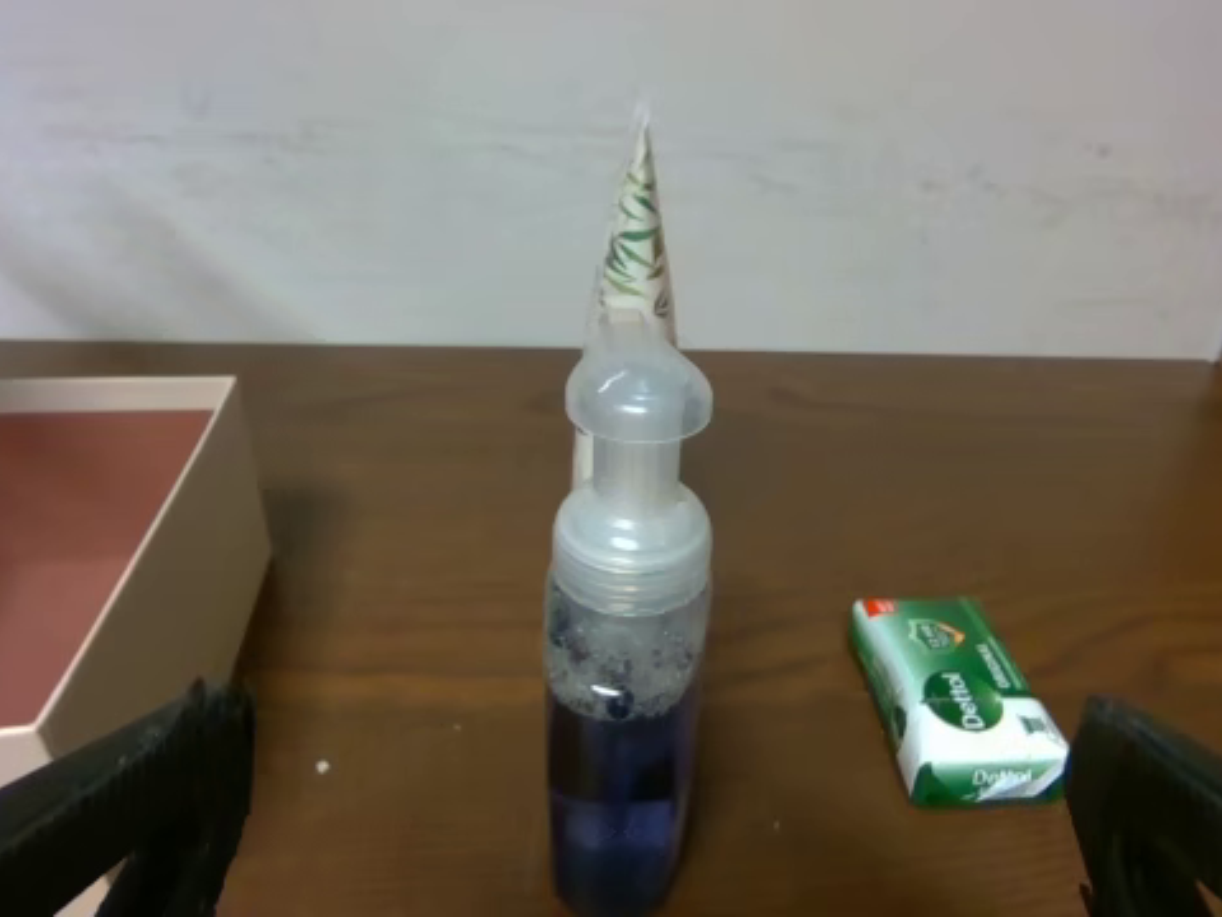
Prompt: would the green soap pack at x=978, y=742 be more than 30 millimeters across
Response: yes

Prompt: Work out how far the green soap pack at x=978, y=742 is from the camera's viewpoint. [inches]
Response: Roughly 11.1 inches.

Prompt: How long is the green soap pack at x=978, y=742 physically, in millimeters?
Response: I'd guess 84 millimeters.

